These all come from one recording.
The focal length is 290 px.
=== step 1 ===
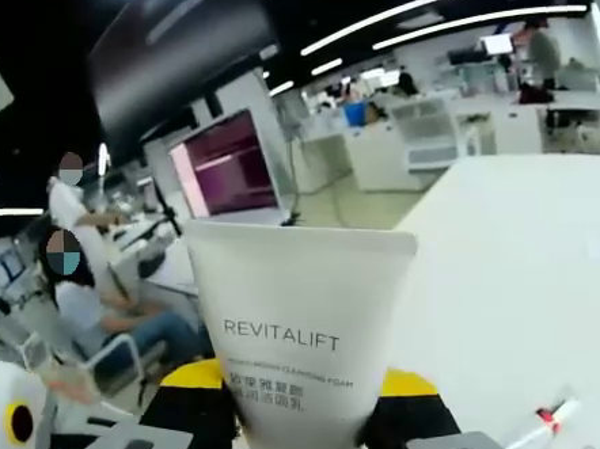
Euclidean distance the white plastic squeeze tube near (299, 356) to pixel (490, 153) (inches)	96
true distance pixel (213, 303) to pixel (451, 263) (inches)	20
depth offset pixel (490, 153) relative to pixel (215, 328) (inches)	71
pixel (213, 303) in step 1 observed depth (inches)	3
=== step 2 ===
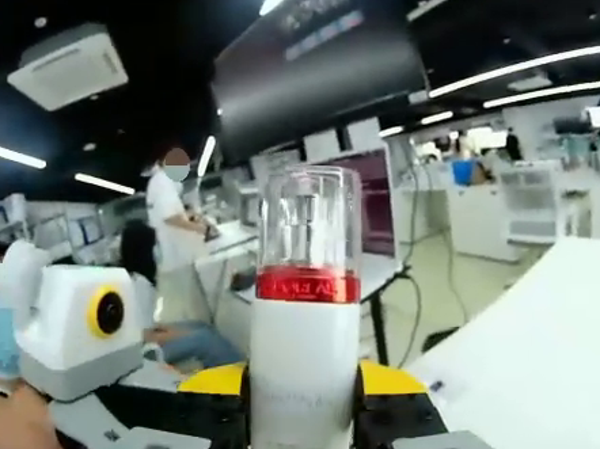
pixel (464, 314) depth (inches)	67
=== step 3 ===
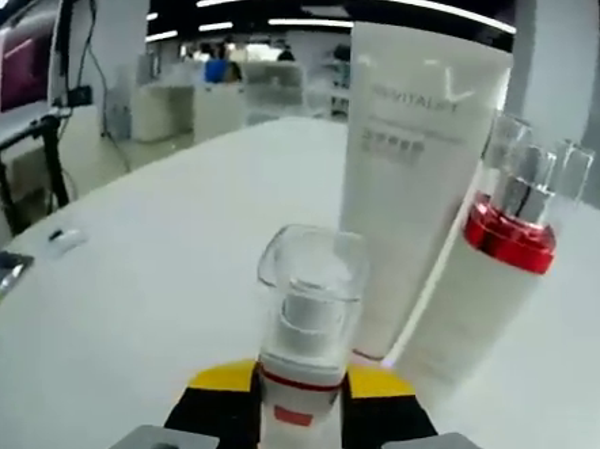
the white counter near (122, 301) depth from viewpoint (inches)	8
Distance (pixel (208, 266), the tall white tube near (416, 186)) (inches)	8
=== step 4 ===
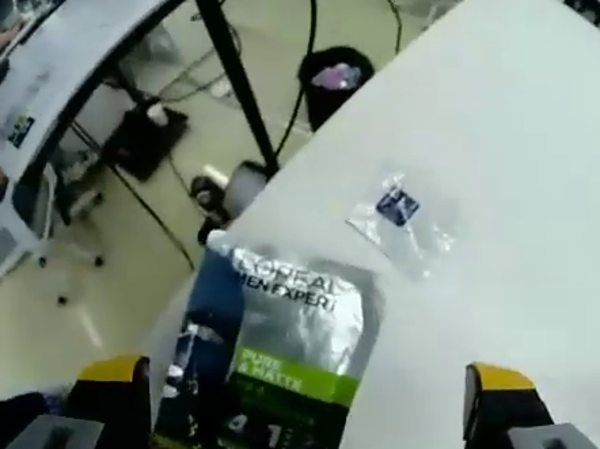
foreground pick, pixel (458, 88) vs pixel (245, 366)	pixel (245, 366)
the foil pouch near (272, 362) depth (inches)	6
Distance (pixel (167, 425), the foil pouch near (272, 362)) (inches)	4
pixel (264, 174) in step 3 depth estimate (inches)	18
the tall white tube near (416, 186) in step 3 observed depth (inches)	4
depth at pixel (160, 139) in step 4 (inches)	45
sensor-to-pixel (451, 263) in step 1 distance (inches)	18
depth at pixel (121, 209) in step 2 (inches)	157
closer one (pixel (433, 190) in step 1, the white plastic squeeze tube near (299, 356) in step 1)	white plastic squeeze tube near (299, 356) in step 1
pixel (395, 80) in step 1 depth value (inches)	171
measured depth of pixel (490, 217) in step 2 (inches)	87
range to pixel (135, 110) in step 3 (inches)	106
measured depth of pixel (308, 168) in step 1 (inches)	143
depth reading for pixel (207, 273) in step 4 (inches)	7
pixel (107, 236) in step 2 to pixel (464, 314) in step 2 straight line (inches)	188
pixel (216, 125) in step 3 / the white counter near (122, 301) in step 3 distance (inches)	103
